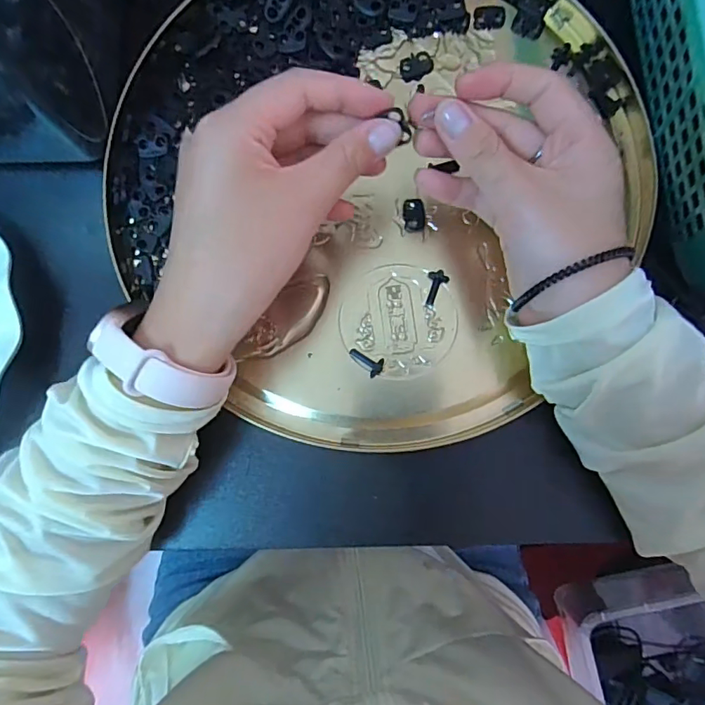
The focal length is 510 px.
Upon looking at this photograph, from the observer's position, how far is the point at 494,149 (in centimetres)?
22.0

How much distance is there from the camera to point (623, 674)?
0.614 meters

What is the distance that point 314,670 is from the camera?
32.4cm

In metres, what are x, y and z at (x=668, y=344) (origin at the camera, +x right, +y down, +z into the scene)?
(0.128, -0.003, 0.206)

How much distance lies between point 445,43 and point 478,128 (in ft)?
0.371

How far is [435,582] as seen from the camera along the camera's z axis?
36.2 cm

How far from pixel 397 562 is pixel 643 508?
19.0cm

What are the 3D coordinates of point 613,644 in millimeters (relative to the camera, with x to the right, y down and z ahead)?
(323, 361, 631)

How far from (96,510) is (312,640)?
19.9 centimetres

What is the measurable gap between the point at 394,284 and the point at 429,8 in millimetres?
167

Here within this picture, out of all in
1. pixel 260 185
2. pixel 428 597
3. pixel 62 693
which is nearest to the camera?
pixel 260 185

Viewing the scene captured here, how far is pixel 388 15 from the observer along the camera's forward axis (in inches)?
11.78

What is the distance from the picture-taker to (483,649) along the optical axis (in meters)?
0.294

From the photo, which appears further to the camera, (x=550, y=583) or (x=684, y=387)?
(x=550, y=583)

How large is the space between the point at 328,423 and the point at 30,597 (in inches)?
6.33

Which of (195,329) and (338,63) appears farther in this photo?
(338,63)

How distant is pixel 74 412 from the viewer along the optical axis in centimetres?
20.7

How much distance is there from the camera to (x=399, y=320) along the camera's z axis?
0.282 m

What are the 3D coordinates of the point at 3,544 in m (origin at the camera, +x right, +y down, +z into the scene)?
(-0.142, 0.078, 0.207)

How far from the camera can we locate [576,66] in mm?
300

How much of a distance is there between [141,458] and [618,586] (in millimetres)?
609

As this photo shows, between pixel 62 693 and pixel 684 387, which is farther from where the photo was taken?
pixel 62 693

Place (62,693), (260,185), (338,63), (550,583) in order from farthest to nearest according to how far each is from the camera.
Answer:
1. (550,583)
2. (338,63)
3. (62,693)
4. (260,185)
